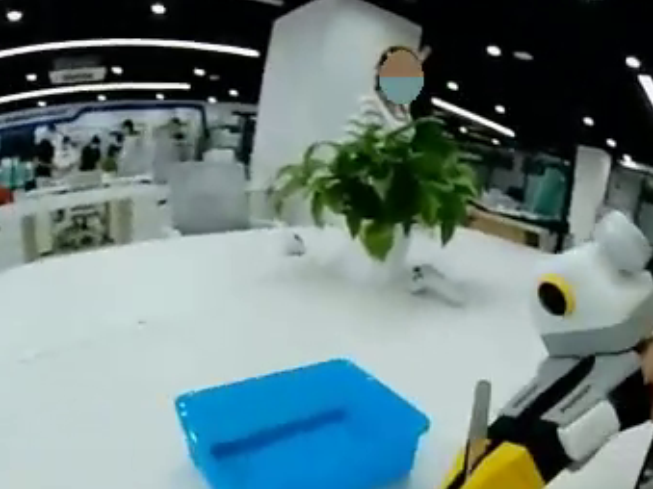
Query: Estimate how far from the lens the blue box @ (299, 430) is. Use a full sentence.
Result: The z-distance from the camera to the blue box @ (299, 430) is 33cm.
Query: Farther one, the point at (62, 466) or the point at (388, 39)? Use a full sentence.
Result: Of the pair the point at (62, 466) and the point at (388, 39), the one farther out is the point at (388, 39).
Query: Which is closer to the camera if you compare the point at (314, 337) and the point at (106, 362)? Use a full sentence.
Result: Of the point at (106, 362) and the point at (314, 337), the one nearer the lens is the point at (106, 362).
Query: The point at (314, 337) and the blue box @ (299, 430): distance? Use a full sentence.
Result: The direct distance between the point at (314, 337) and the blue box @ (299, 430) works out to 21cm.
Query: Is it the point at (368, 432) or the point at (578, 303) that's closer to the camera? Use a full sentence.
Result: Of the point at (368, 432) and the point at (578, 303), the shallower in depth is the point at (578, 303).
